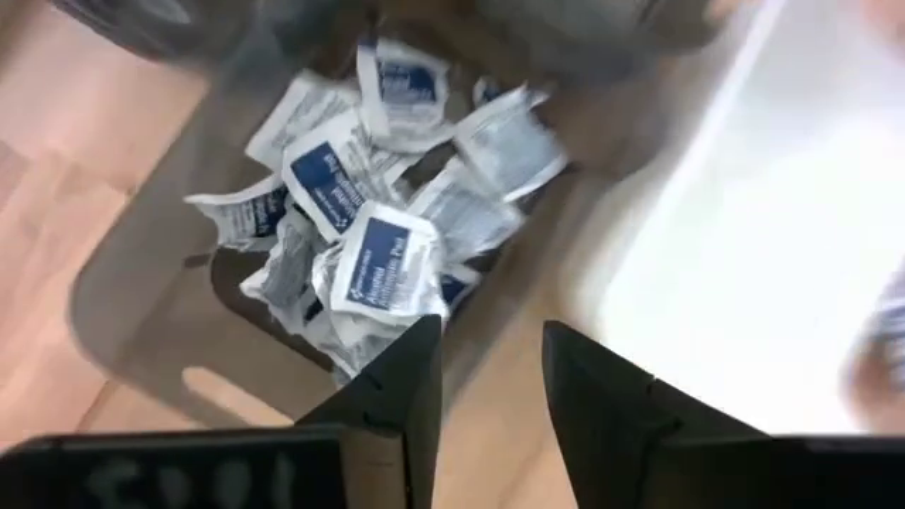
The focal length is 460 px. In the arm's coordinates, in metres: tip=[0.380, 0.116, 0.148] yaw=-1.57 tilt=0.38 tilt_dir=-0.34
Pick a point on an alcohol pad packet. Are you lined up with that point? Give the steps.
Alcohol pad packet: pixel (403, 84)
Where the gripper would land: (448, 299)
Error right in the image ≈ -0.021 m
Error up in the image ≈ 0.101 m
Image right, in the arm's axes = (cos(yaw), sin(yaw)) = (cos(-1.57), sin(-1.57)) = (0.001, -1.000)
Image up, in the arm's axes = (-sin(yaw), cos(yaw)) = (1.000, 0.001)
Move = error right × image right + error up × image up = -0.021 × (0.001, -1.000) + 0.101 × (1.000, 0.001) = (0.101, 0.021) m
Goal = tip + move = (0.380, 0.116) + (0.101, 0.021) = (0.481, 0.137) m
Distance to move = √(0.101² + 0.021²) = 0.103 m
Lined up (within 0.02 m)? 0.103 ≥ 0.02, so no
